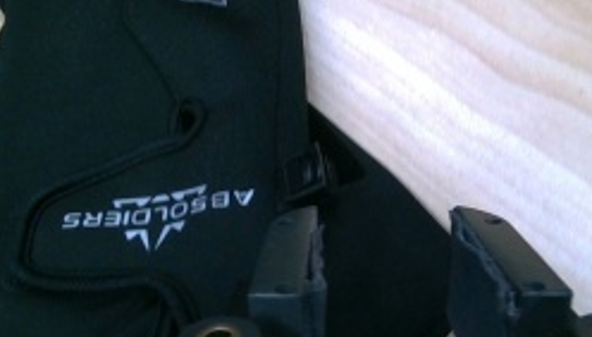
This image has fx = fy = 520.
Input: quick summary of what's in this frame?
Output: A black fabric item with a cord, a buckle and a white ABSOLDIERS logo lies on a pale wood-grain surface, with two dark gripper jaws in the foreground.
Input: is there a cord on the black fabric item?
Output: Yes, a black cord runs across it.
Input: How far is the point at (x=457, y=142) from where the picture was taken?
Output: approx. 16.1 centimetres
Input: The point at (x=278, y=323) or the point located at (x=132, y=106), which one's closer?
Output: the point at (x=278, y=323)
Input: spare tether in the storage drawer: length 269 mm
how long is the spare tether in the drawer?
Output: The spare tether is 269 mm long.
